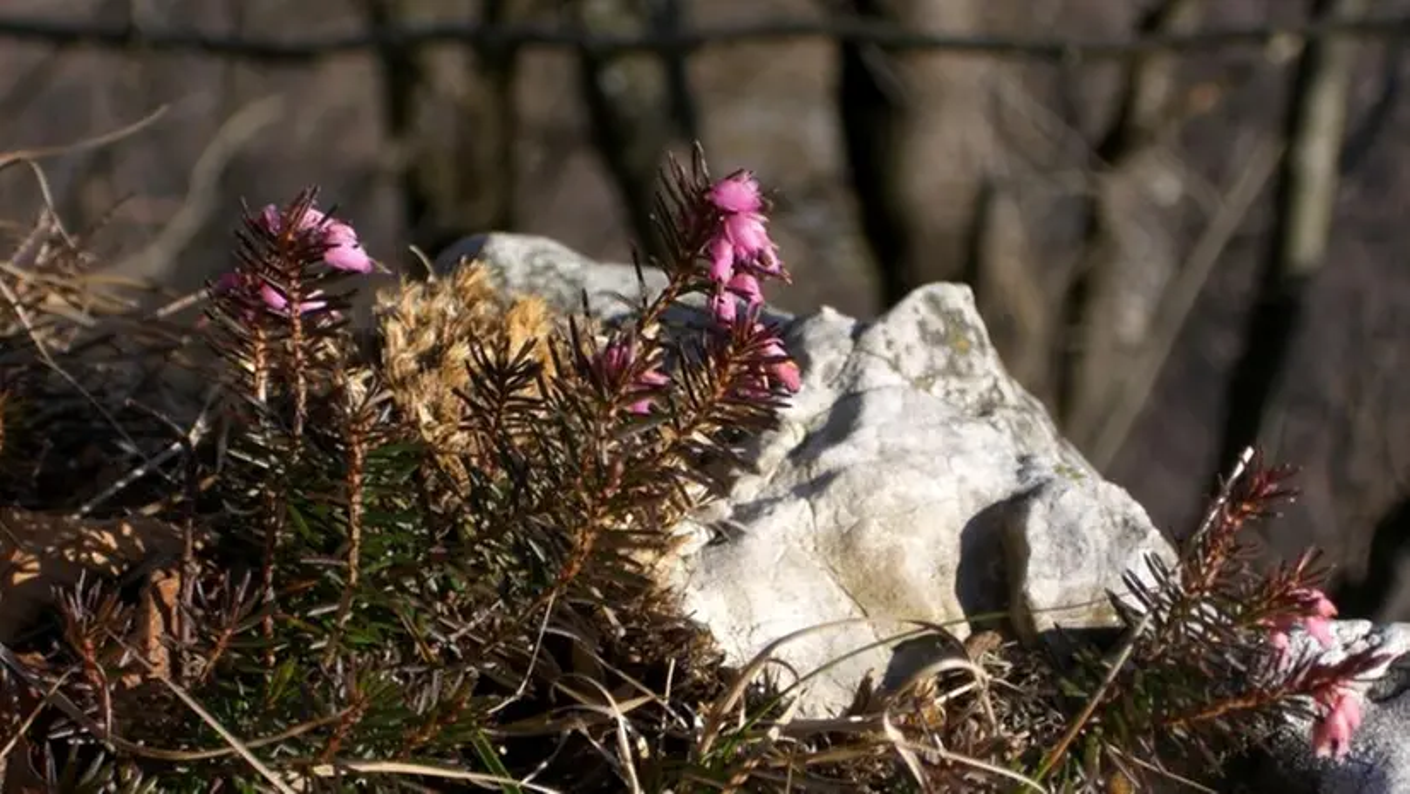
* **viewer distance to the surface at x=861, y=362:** 65.9 centimeters
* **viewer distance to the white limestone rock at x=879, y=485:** 62.7 centimeters
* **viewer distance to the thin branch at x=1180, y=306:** 226.1 centimeters
